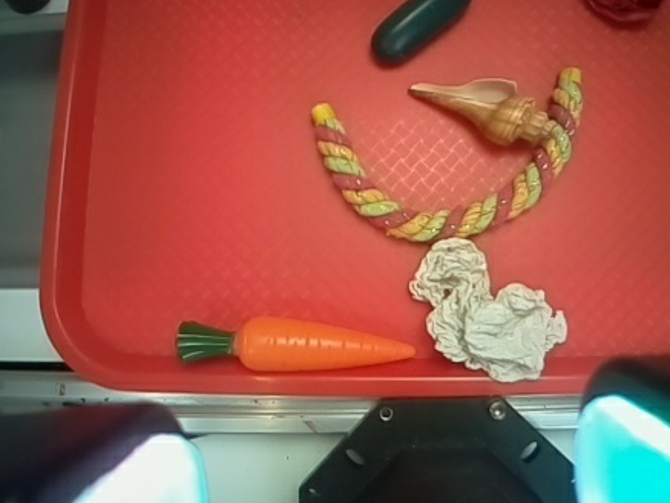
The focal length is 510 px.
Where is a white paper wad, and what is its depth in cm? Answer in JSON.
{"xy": [489, 316], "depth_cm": 26.1}
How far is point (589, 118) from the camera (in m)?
0.31
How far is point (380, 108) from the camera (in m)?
0.31
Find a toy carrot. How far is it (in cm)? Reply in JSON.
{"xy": [299, 345], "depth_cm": 26.9}
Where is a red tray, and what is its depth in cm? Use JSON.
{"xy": [207, 85], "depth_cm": 30.9}
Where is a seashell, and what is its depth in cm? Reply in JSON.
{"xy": [482, 105], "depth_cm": 28.8}
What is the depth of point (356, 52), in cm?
31.2
